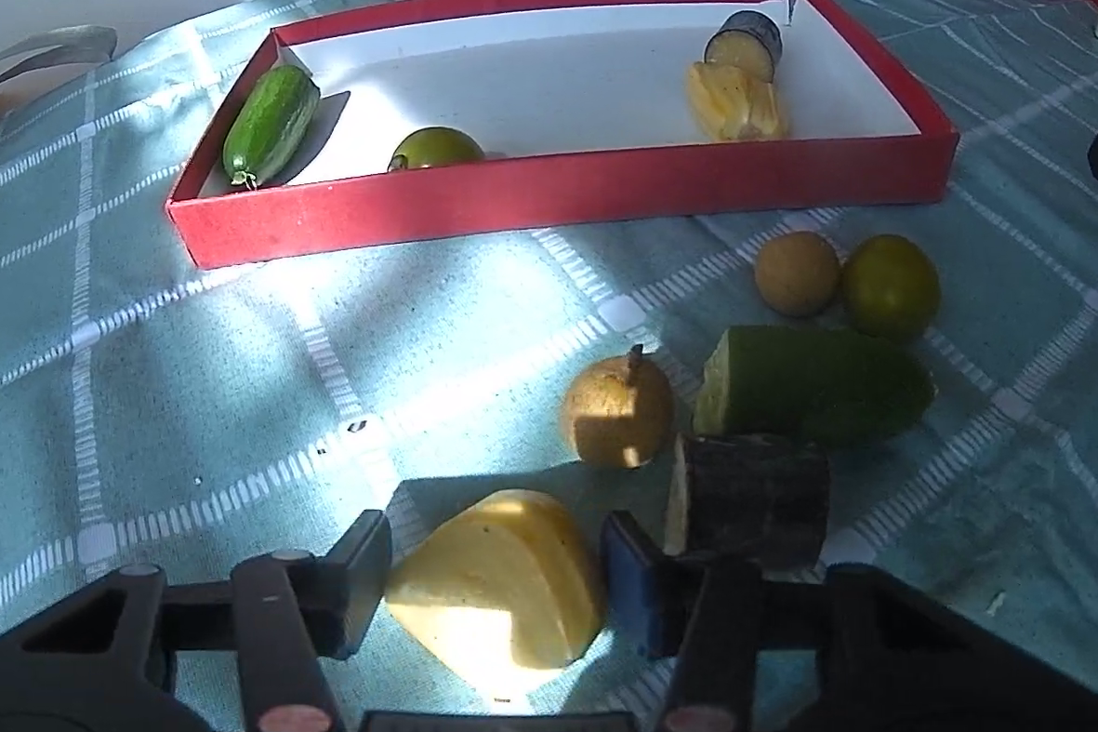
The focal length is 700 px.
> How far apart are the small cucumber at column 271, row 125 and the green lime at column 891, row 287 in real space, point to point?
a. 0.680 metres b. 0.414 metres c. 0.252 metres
c
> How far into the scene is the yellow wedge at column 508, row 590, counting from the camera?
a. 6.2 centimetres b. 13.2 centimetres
b
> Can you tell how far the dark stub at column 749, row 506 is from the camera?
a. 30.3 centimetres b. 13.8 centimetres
b
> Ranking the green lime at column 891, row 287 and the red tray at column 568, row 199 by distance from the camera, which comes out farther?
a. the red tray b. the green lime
a
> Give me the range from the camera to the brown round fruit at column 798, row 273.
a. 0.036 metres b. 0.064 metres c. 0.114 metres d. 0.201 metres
d
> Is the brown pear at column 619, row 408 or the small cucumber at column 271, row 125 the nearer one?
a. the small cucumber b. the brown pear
b
